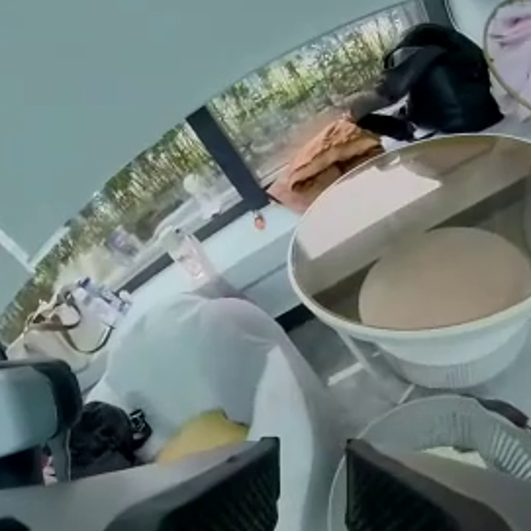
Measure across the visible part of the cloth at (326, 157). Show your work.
Physical size ~ 35.7 cm
Endpoints: (272, 199), (363, 130)
Apparent size = sqrt((363 - 272)**2 + (199 - 130)**2) = 114 px
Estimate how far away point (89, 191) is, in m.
0.812
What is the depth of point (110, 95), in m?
0.662
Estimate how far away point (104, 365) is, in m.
1.007
